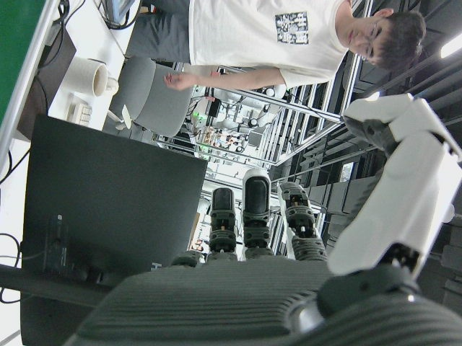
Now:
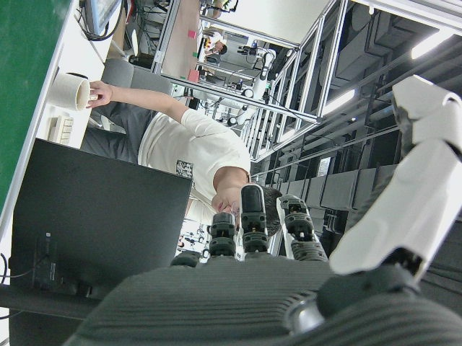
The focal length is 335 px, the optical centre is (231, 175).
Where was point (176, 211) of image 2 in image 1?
[189, 195]
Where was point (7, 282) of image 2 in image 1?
[19, 266]
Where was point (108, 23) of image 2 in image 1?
[128, 12]
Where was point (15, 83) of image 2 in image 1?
[4, 11]
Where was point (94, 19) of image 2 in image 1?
[114, 7]
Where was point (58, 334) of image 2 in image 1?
[68, 323]
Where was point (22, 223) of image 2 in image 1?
[33, 205]
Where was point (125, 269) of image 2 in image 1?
[136, 256]
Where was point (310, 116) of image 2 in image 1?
[333, 115]
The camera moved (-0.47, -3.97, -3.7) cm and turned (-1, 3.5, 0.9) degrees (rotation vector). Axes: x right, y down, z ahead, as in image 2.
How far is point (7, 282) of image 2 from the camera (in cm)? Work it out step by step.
In image 1: (19, 266)
Lens distortion: small
Without the rotation = (19, 266) rotated by (1, -3.5, -0.9) degrees = (-8, 267)
Disparity in x = -8 - 7 = -15 px
Pixels from centre = -8 - 231 = -239 px
Depth = (focal length * move right - pixels from centre * move ahead) / disparity = (335 * (-0.47) - (-239) * (-3.7)) / (-15) = (-157.45 - 884.3) / (-15) = -1041.75 / (-15) = 69.5 cm
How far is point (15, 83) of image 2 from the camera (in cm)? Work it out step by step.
In image 1: (4, 11)
Lens distortion: small
Without the rotation = (4, 11) rotated by (1, -3.5, -0.9) degrees = (-32, 0)
Disparity in y = 0 - 83 = -83 px
Pixels from centre = 0 - 175 = -175 px
Depth = (focal length * move down - pixels from centre * move ahead) / disparity = (335 * (-3.97) - (-175) * (-3.7)) / (-83) = (-1329.95 - 647.5) / (-83) = -1977.45 / (-83) = 23.8 cm
